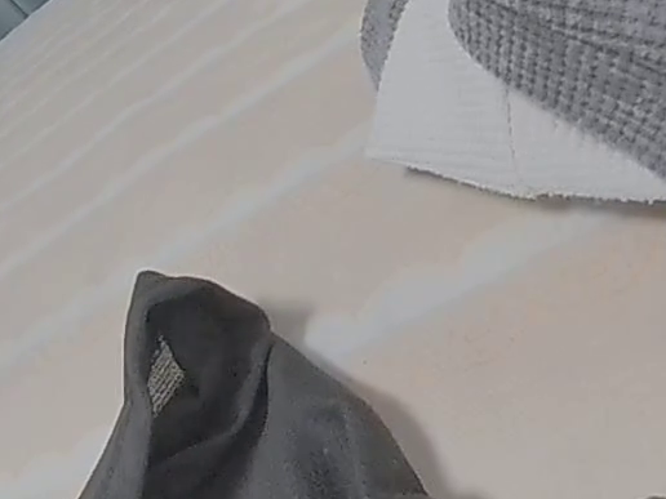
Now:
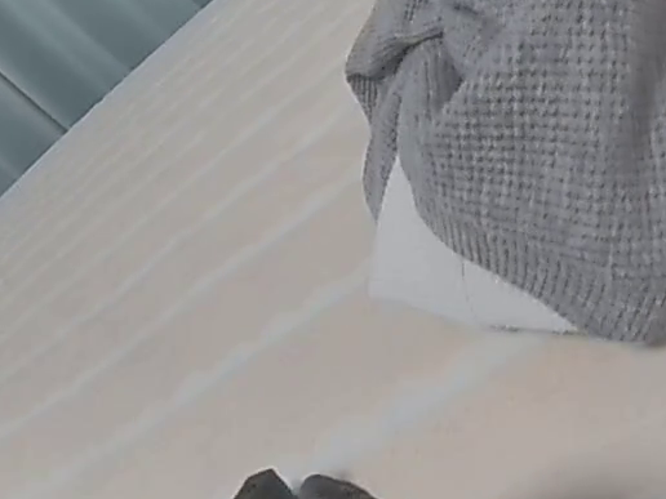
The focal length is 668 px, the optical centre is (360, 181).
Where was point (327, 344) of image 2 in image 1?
[301, 224]
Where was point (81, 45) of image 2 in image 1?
out of view
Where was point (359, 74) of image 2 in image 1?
out of view
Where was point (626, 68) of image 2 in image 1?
out of view
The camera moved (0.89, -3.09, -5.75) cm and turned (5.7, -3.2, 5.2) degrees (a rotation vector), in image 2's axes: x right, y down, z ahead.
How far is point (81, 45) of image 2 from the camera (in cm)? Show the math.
In image 1: out of view, so can't triangulate
Depth by eye ~ 138.1 cm
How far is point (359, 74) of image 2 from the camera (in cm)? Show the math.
In image 1: out of view, so can't triangulate
Depth by eye ~ 33.6 cm
